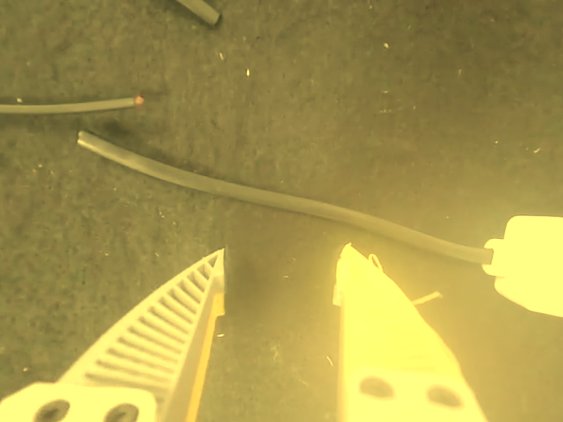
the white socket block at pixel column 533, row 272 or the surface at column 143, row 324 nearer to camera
The nearer to the camera, of the white socket block at pixel column 533, row 272 and the surface at column 143, row 324, is the surface at column 143, row 324.
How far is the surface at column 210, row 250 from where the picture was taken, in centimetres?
The surface at column 210, row 250 lies at roughly 13.1 cm from the camera.
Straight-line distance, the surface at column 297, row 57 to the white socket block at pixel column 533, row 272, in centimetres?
The real-world distance between the surface at column 297, row 57 and the white socket block at pixel column 533, row 272 is approximately 9.8 cm.
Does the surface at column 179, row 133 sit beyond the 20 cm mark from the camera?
No
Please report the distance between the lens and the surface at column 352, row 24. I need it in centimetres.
The picture puts the surface at column 352, row 24 at a depth of 12.7 cm.
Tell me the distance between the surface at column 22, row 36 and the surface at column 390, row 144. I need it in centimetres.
From the surface at column 22, row 36 to the surface at column 390, row 144 it is 11.9 cm.
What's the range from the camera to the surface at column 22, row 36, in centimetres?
The range from the camera to the surface at column 22, row 36 is 12.1 cm.
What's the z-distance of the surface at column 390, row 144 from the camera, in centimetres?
In camera coordinates, the surface at column 390, row 144 has a depth of 13.2 cm.
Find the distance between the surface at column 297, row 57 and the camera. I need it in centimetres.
From the viewpoint of this photo, the surface at column 297, row 57 is 12.7 cm away.
